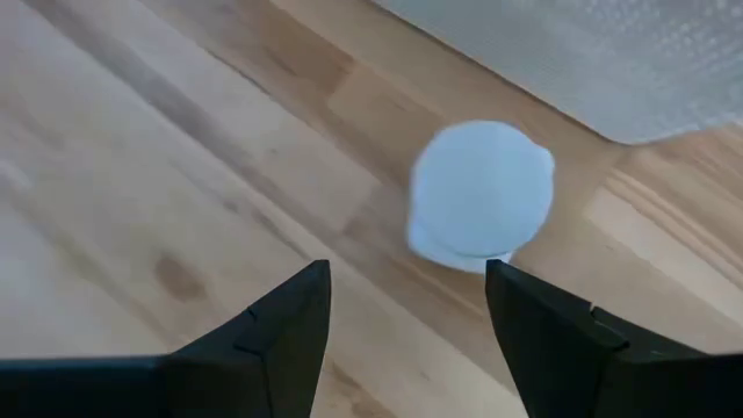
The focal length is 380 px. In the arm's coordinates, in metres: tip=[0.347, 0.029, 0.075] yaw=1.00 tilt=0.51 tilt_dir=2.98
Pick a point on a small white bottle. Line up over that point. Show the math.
Small white bottle: at (481, 181)
Spot straight below the gripper: (432, 266)
Gap right in the picture ≈ 0.020 m
Gap up in the picture ≈ 0.027 m
Picture right, in the arm's axes = (cos(yaw), sin(yaw)) = (cos(1.00), sin(1.00)) = (0.540, 0.841)
Picture up, in the arm's axes = (-sin(yaw), cos(yaw)) = (-0.841, 0.540)
Move = gap right × picture right + gap up × picture up = 0.020 × (0.540, 0.841) + 0.027 × (-0.841, 0.540) = (-0.012, 0.031) m
Target = tip + move = (0.347, 0.029) + (-0.012, 0.031) = (0.335, 0.060) m
Distance to move = √((-0.012)² + 0.031²) = 0.033 m
Already lined up (within 0.02 m)? 0.033 ≥ 0.02, so no
